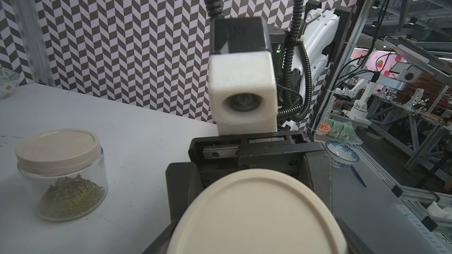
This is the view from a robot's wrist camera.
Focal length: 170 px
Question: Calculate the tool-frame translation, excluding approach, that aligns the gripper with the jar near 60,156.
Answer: 0.237 m to the left, 0.044 m down

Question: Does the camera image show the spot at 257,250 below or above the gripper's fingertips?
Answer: Below

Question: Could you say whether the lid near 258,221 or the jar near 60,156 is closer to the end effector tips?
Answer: The lid

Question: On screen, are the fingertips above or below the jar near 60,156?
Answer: Below

